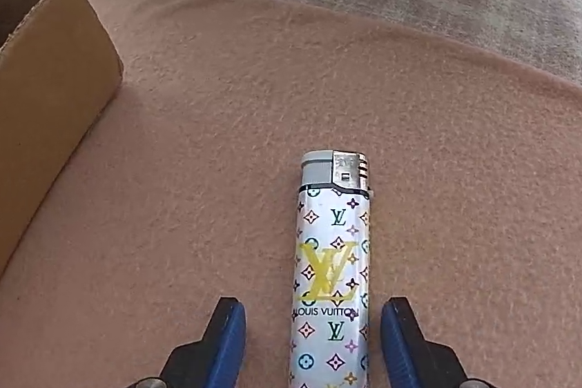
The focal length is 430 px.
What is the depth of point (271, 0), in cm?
19.7
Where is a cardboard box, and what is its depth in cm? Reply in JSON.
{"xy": [19, 32], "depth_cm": 11.3}
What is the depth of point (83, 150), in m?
0.168
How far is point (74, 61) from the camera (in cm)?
14.6
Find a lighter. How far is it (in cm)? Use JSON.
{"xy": [330, 316], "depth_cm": 11.3}
